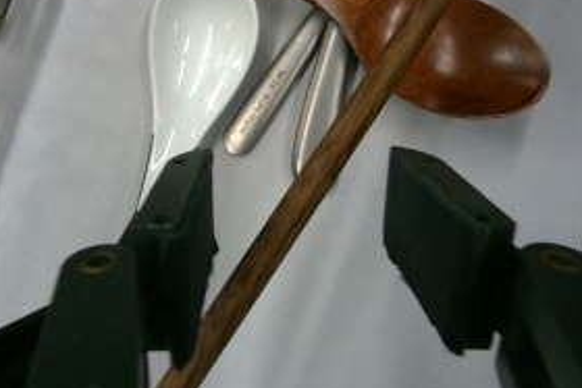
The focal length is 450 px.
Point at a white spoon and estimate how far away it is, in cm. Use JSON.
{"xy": [204, 17], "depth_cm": 17.3}
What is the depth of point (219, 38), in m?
0.174
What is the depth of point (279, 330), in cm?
17.7
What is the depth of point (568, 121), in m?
0.171
